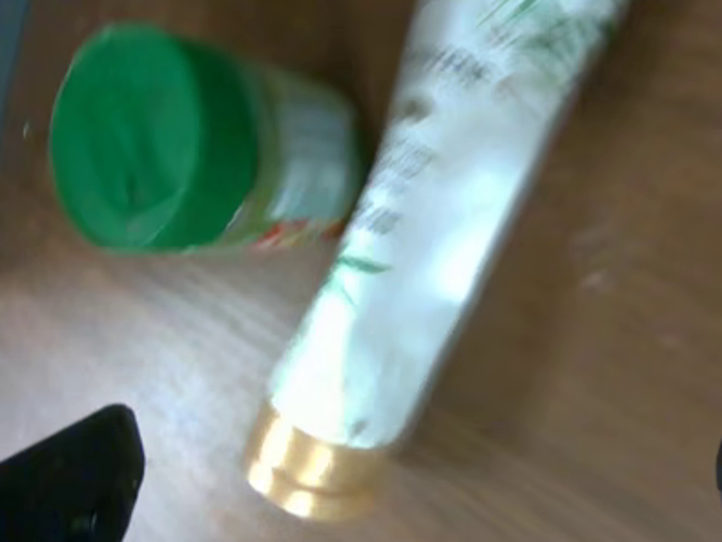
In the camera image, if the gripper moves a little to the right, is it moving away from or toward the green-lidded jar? Away from
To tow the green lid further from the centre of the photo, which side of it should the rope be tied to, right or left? Left
